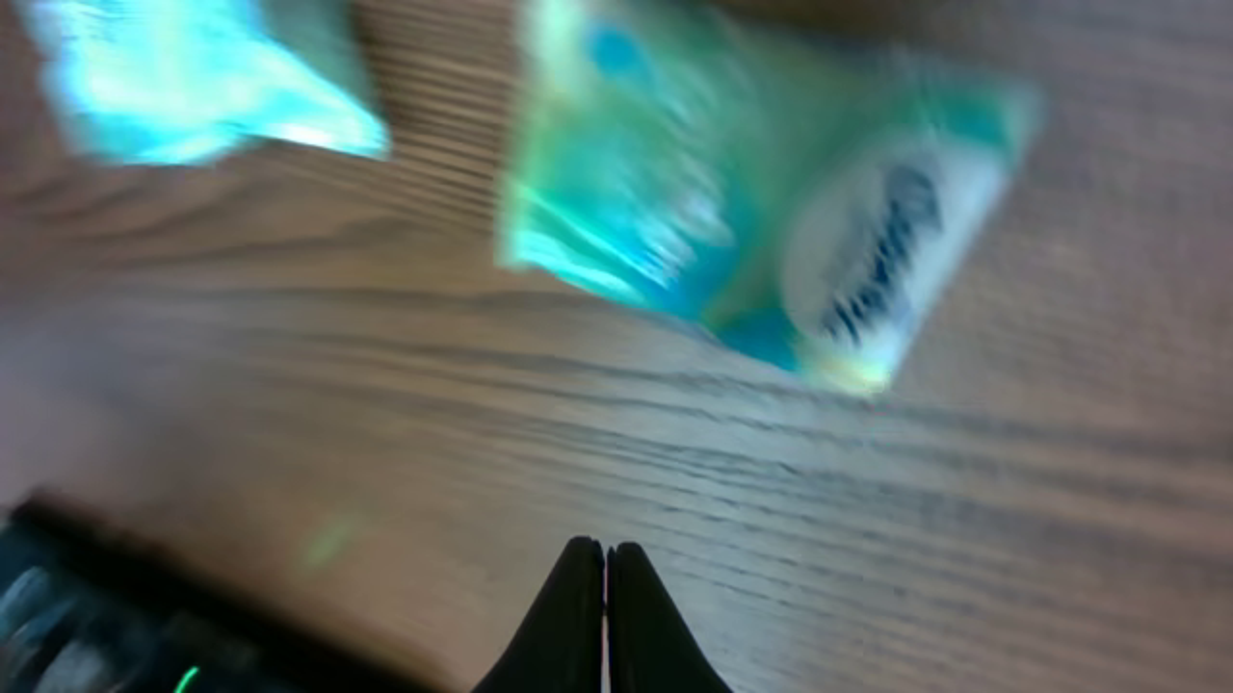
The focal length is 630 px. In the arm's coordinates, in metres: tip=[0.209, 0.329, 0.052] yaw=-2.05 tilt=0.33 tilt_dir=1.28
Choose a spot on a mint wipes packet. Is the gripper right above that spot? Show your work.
Mint wipes packet: pixel (760, 170)
Spot straight below the gripper: (696, 376)
Error right in the image ~ 0.010 m
Error up in the image ~ 0.049 m
Image right, in the arm's axes = (cos(yaw), sin(yaw)) = (cos(-2.05), sin(-2.05)) = (-0.461, -0.887)
Image up, in the arm's axes = (-sin(yaw), cos(yaw)) = (0.887, -0.461)
Move = error right * image right + error up * image up = 0.010 * (-0.461, -0.887) + 0.049 * (0.887, -0.461) = (0.039, -0.031) m
Target = tip + move = (0.209, 0.329) + (0.039, -0.031) = (0.248, 0.298) m
Length of the move = sqrt(0.039**2 + (-0.031)**2) = 0.050 m
Lined up (within 0.02 m)? 0.050 >= 0.02, so no
